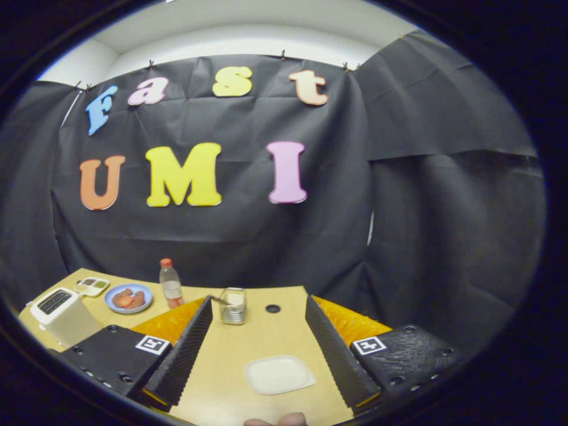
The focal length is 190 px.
Depth to the spot at (402,312), please. Measure in mm.
576 mm
What's the distance from my viewpoint to the wooden table seen at (257,337) in mm?
431 mm
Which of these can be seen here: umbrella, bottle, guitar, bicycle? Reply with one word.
Bottle
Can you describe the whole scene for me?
A gripper with two dark jaws reaches over a light wooden table holding a bottle, a plate of food, a glass jar and a few white items. Behind it hangs a black cloth backdrop with big colorful letters spelling "Fast UMI".
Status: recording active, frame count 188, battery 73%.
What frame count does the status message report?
188 frames
Could you estimate how far the red cap seen at (166,262) is from the camera in mm?
459 mm
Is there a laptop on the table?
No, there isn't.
